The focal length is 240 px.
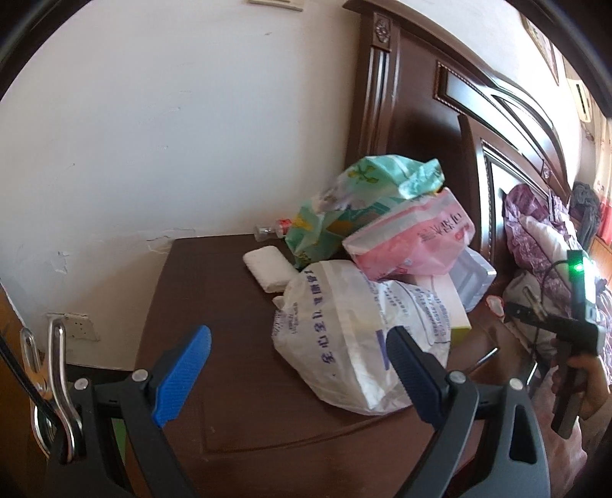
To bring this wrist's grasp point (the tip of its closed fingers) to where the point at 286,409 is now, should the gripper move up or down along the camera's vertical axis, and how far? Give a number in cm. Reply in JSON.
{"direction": "down", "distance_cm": 7.5}

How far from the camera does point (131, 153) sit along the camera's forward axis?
0.267 meters

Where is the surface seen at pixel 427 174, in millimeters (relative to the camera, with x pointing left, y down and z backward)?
(-137, -91, -206)

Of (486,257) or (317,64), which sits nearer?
(317,64)

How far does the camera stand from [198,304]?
0.237 m

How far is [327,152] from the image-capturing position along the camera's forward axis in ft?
1.164

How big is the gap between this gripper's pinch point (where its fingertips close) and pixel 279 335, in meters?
0.065

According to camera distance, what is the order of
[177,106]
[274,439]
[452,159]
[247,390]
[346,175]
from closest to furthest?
[274,439]
[247,390]
[346,175]
[177,106]
[452,159]

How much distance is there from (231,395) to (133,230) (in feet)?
1.083

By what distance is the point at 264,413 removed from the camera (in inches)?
5.68

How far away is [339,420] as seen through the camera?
0.143 m

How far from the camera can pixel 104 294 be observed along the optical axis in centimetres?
36.6

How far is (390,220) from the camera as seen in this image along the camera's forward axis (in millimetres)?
214

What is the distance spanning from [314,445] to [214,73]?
436 millimetres

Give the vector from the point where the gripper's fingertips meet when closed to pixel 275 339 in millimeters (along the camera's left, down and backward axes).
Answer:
(18, 31, -60)

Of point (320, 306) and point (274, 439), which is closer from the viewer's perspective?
point (274, 439)

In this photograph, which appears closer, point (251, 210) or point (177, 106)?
point (177, 106)

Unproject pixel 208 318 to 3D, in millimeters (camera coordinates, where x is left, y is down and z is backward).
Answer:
(90, 58, -222)

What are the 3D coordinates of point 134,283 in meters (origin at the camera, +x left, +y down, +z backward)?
(0.316, 0.042, -0.377)

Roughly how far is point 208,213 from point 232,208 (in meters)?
0.041

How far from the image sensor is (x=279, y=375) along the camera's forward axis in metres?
0.176

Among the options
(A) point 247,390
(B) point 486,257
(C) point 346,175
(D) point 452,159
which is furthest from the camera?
(D) point 452,159

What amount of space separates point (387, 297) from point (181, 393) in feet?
0.519

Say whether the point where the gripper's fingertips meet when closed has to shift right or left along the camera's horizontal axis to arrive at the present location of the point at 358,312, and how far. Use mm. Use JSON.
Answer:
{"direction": "right", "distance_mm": 47}

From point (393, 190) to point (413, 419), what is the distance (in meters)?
0.188

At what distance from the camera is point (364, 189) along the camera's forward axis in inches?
7.54

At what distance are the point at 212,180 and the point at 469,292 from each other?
0.398 meters
